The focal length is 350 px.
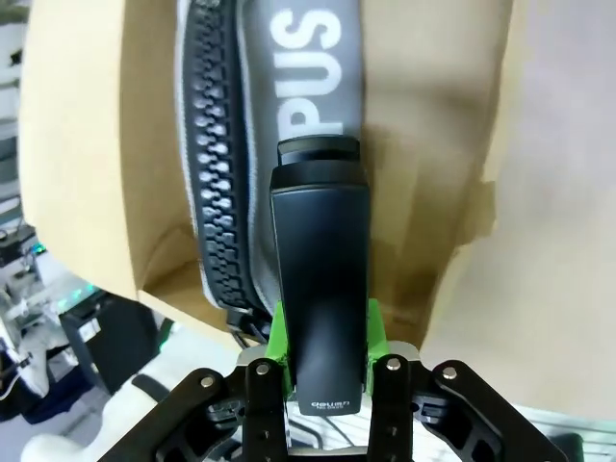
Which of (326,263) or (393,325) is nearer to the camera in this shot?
(326,263)

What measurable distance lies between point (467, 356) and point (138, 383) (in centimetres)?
35.9

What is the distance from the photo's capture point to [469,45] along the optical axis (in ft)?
0.521

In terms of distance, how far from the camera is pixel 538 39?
0.141 m

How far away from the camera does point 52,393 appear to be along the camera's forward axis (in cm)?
179.7

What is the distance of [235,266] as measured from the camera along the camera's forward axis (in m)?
0.163

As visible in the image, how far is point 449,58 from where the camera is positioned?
166 millimetres

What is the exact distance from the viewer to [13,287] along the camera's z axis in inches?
56.99

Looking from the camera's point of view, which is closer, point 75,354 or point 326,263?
point 326,263

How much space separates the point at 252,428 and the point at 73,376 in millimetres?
2688

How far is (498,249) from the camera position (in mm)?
198

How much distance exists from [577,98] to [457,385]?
17.3 centimetres

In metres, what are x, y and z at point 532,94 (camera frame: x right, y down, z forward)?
(0.126, -0.080, 0.156)

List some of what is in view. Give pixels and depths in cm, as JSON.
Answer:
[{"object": "black stapler", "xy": [320, 261], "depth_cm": 10.5}, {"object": "grey zip pencil case", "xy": [299, 77], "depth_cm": 16.8}, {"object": "box floor", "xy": [423, 145], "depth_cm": 19.1}]

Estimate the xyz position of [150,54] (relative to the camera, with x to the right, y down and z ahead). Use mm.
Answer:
(-94, -110, 175)

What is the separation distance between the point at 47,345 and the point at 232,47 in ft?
7.818

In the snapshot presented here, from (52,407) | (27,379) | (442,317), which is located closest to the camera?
(442,317)

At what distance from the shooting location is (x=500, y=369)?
0.226 metres
